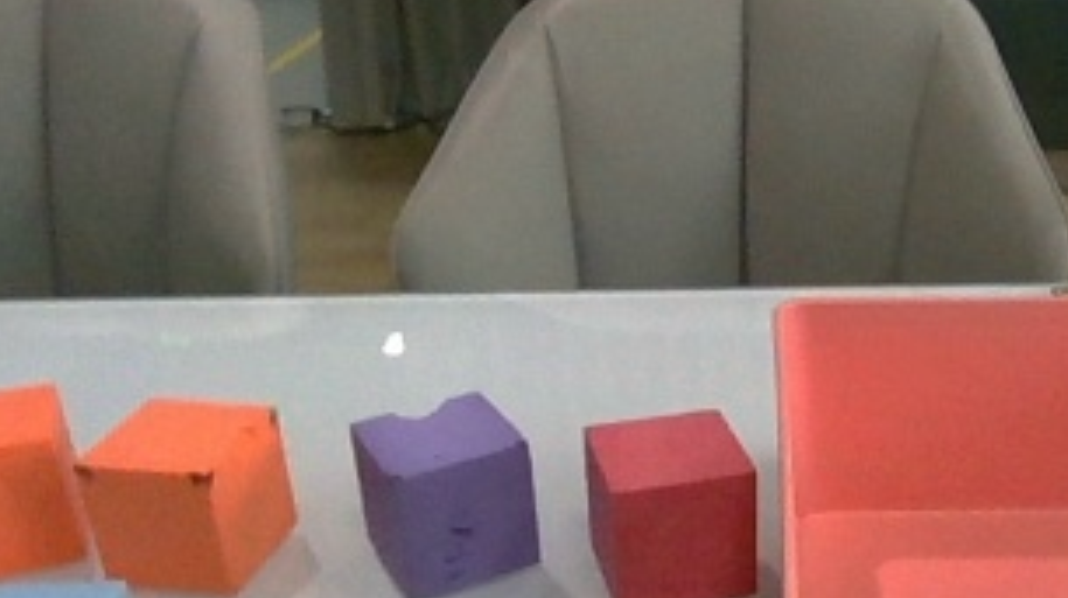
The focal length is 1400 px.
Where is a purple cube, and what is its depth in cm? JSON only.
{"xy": [446, 480], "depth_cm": 55.9}
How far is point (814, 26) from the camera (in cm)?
103.0
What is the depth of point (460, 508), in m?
0.568
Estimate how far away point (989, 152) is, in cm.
98.8
